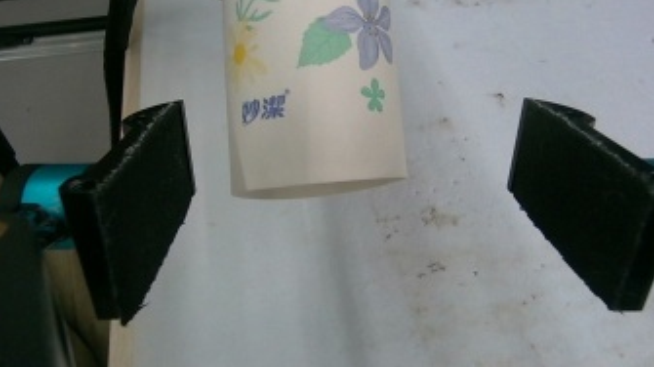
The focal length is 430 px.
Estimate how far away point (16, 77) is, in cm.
125.6
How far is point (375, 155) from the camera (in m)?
0.102
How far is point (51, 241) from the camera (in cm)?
6.8
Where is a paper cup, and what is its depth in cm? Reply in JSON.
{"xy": [317, 133], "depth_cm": 9.7}
